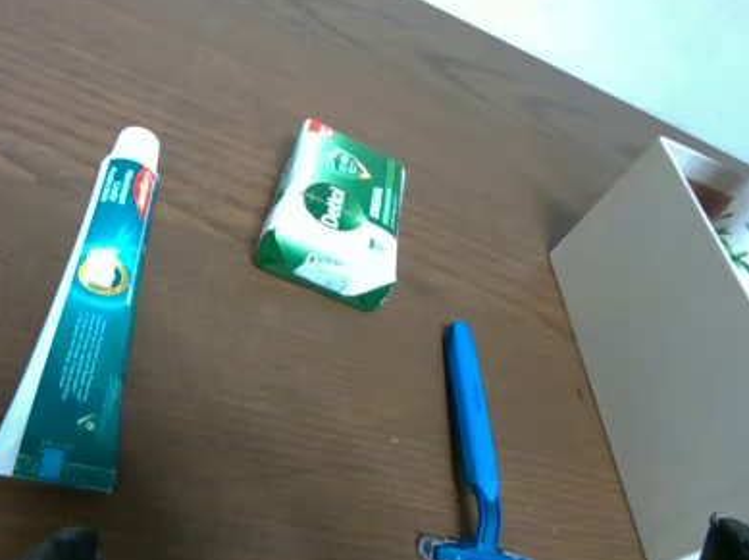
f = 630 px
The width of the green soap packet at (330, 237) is 0.054 m.
